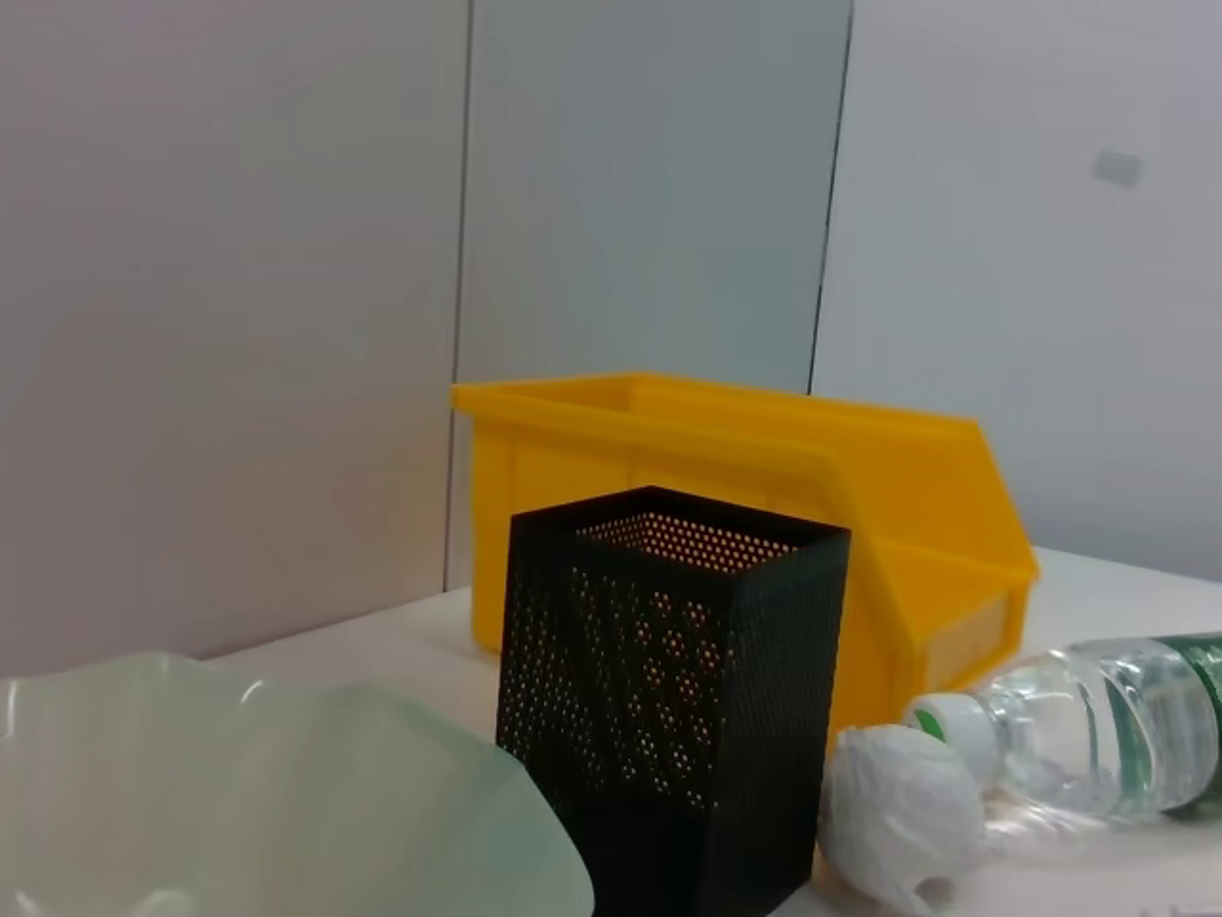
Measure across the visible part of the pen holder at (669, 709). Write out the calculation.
Actual size ≈ 9.5 cm
Edge pixels: (498, 688), (827, 722)
Size in pixels = √((827 − 498)² + (722 − 688)²) = 331 px
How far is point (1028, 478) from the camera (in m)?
0.88
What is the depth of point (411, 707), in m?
0.32
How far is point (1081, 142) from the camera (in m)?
0.83
